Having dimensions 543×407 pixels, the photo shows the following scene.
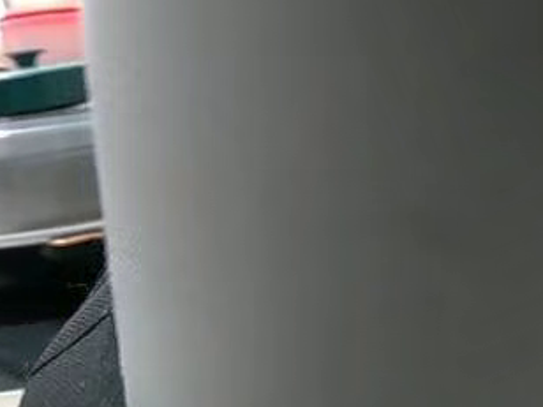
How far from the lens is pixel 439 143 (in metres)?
0.05

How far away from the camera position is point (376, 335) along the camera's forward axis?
5.3 centimetres

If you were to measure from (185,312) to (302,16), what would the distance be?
0.03m

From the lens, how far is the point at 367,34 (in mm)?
45

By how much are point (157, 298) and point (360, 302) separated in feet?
0.05

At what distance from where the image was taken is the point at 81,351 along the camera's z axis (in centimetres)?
7.3

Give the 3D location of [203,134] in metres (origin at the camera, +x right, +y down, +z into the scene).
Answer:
(-0.005, -0.005, 0.050)

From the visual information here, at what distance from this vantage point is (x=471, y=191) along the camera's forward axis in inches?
1.91

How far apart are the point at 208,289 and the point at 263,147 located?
0.01 meters

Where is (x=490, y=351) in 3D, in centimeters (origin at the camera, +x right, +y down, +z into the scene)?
(1.6, 1.1, 5.4)

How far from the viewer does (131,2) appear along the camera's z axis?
0.05 metres

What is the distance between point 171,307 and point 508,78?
0.03 meters

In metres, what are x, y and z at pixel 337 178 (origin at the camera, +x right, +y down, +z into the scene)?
(0.004, -0.002, 0.049)

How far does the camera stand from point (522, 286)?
0.05m

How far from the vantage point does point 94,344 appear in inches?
2.89

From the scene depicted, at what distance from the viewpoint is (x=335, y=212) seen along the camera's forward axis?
5.0 cm
